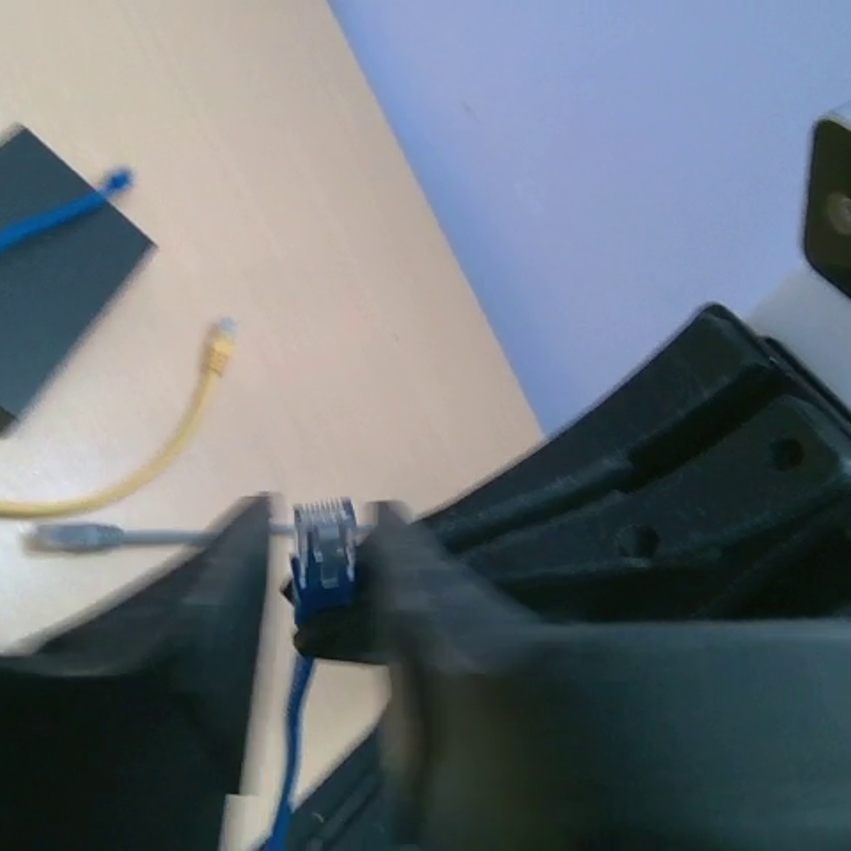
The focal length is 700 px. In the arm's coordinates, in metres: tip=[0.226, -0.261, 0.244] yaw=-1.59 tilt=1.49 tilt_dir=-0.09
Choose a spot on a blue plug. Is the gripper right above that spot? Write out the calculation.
Blue plug: pixel (325, 554)
Spot straight below the gripper: (309, 517)
Offset right in the picture ≈ 0.005 m
Offset up in the picture ≈ -0.008 m
Picture right, in the arm's axes = (cos(yaw), sin(yaw)) = (cos(-1.59), sin(-1.59)) = (-0.019, -1.000)
Picture up, in the arm's axes = (-sin(yaw), cos(yaw)) = (1.000, -0.019)
Move = offset right · picture right + offset up · picture up = 0.005 · (-0.019, -1.000) + (-0.008) · (1.000, -0.019) = (-0.008, -0.005) m
Target = tip + move = (0.226, -0.261) + (-0.008, -0.005) = (0.218, -0.266) m
Length of the move = √((-0.008)² + (-0.005)²) = 0.009 m
Lined up (within 0.02 m)? 0.009 < 0.02, so yes
